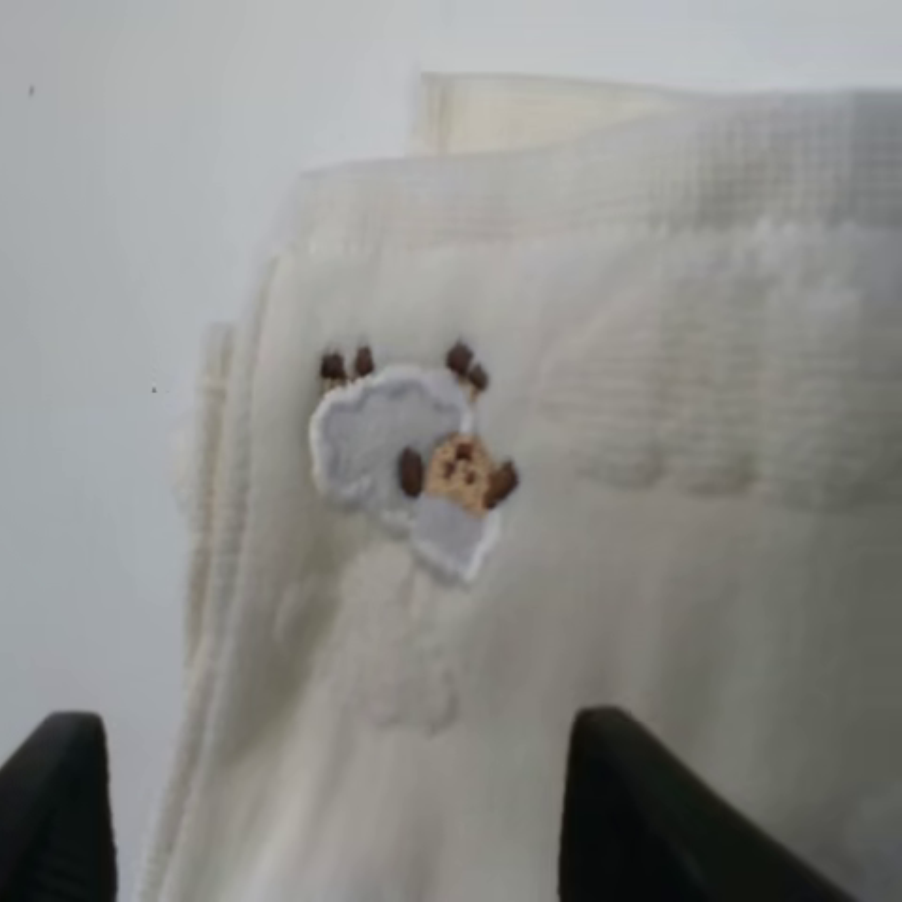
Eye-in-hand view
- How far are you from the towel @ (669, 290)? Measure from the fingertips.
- 6.0 cm
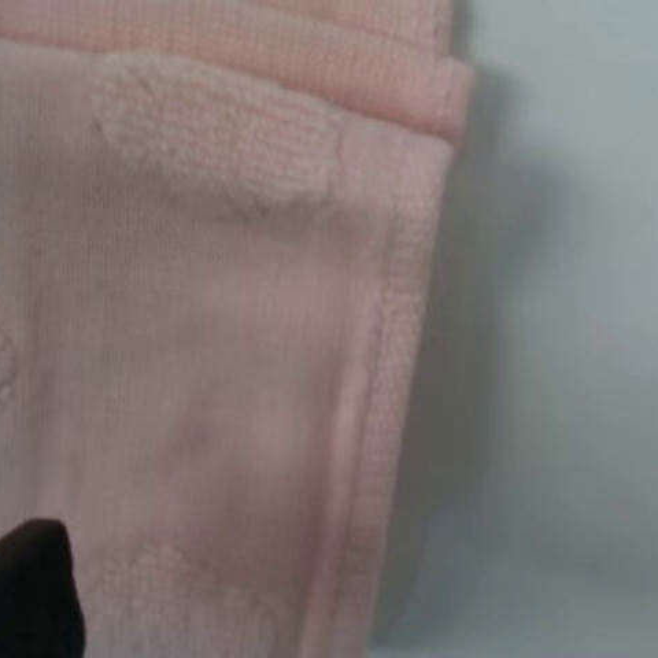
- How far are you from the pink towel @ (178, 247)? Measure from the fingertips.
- 6.0 cm
